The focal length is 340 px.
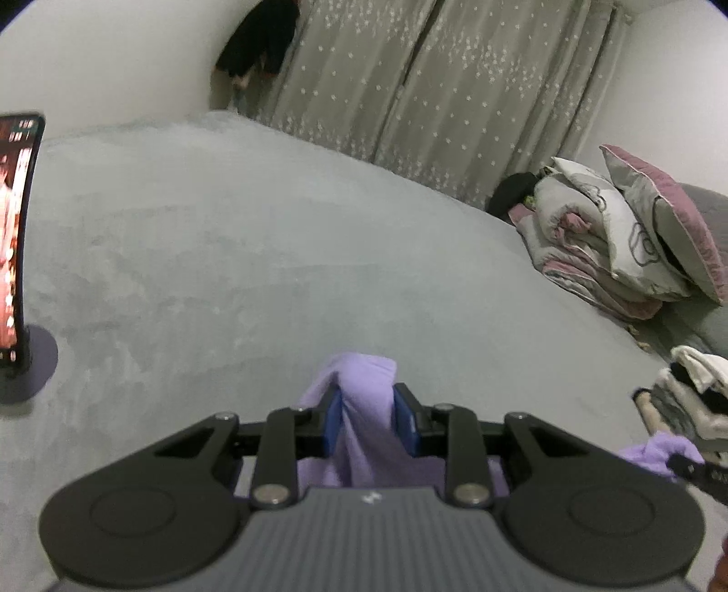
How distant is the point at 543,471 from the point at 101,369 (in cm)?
27.8

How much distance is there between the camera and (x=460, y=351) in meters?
0.405

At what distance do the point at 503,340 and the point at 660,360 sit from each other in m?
0.748

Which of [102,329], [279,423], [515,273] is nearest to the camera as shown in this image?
[279,423]

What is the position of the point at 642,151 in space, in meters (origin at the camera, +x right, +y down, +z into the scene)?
(1.581, -0.933, 1.338)

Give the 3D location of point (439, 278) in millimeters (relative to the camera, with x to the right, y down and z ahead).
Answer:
(115, -57, 569)

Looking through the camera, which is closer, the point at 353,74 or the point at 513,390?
the point at 513,390

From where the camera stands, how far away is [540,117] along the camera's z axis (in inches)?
76.92

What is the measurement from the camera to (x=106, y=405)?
0.177 m

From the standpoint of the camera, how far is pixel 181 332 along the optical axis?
0.263 meters

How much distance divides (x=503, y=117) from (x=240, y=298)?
7.989 feet

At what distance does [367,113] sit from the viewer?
2147mm

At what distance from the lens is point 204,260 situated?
0.360 metres

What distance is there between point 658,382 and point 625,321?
1.795 feet

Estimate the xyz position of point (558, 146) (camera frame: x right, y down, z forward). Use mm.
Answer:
(1392, -1226, 2032)

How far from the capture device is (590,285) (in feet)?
2.956

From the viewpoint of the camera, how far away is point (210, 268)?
0.353 metres

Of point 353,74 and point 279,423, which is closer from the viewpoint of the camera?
point 279,423

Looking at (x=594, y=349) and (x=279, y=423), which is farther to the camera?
(x=594, y=349)

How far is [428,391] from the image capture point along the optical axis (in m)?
0.322

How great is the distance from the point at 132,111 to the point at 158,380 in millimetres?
2086

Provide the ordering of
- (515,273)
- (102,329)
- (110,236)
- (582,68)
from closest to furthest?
1. (102,329)
2. (110,236)
3. (515,273)
4. (582,68)

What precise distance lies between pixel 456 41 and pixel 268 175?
6.875ft
